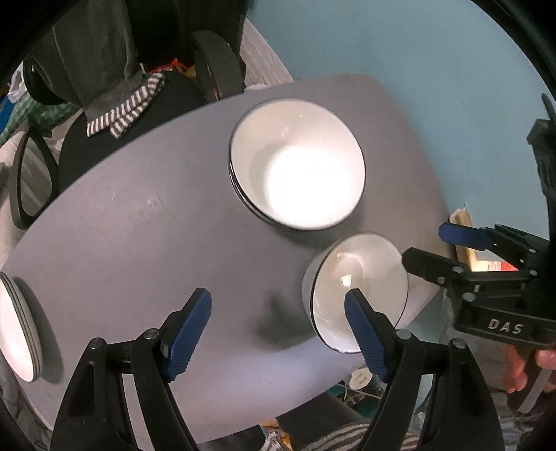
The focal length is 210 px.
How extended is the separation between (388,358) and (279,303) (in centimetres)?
16.0

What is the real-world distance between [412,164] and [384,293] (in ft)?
0.697

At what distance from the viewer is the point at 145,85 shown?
0.364 metres

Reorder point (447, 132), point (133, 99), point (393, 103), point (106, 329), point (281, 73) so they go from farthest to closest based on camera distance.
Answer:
point (281, 73) > point (133, 99) > point (393, 103) > point (447, 132) > point (106, 329)

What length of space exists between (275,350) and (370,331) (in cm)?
16.2

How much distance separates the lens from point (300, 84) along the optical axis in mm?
243

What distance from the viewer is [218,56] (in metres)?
0.280

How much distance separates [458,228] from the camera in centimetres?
14.9

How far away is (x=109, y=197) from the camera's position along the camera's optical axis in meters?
0.179

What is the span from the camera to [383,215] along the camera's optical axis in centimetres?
25.2

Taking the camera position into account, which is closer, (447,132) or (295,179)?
(295,179)

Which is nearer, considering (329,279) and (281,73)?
(329,279)

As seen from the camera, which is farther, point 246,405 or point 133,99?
point 133,99

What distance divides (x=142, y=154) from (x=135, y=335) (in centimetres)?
19.8

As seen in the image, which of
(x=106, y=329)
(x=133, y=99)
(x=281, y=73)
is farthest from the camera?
(x=281, y=73)

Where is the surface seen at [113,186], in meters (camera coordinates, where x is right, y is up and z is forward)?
(-0.181, 0.053, 0.181)

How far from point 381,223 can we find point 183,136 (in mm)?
259

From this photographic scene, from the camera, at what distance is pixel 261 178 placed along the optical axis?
194 mm

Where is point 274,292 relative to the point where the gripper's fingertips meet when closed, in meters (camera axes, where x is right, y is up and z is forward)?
(-0.004, -0.025, 0.083)

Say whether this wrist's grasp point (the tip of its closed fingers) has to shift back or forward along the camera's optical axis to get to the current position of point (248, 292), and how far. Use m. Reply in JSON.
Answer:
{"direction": "forward", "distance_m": 0.077}

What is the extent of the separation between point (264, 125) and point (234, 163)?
4.6cm

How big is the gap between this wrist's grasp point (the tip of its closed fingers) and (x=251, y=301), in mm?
87

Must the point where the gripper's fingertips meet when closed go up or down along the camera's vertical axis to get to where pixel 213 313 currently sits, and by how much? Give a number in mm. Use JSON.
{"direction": "down", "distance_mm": 44}

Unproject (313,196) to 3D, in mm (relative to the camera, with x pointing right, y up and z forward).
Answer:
(35, 37, 205)

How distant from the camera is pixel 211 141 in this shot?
0.689ft

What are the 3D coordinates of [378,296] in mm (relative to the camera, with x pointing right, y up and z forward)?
(109, -68, 208)

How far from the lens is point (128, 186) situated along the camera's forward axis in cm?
18.5
